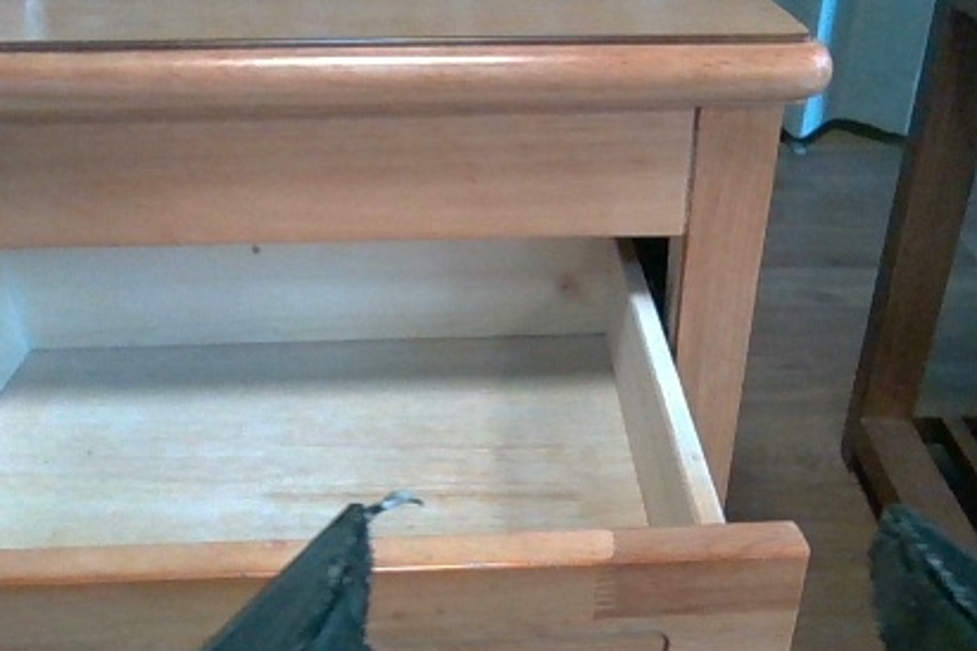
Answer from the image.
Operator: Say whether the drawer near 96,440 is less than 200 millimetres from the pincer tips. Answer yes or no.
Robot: no
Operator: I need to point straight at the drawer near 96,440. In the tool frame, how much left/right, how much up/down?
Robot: left 227 millimetres, down 222 millimetres
